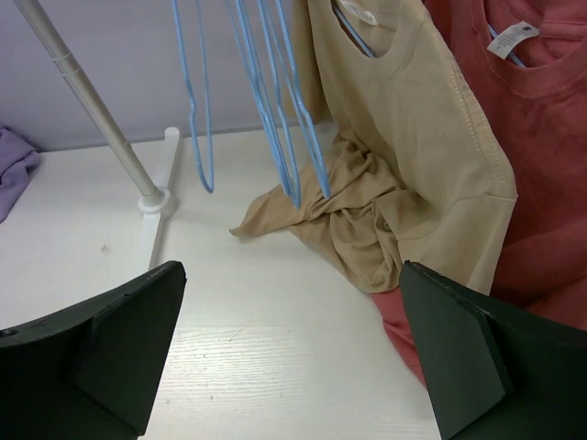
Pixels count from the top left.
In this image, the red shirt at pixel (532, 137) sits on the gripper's right.
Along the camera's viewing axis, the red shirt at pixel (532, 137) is two hundred seventy-five millimetres out.
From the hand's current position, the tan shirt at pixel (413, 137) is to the right.
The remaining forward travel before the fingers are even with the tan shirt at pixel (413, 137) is one hundred seventy-seven millimetres.
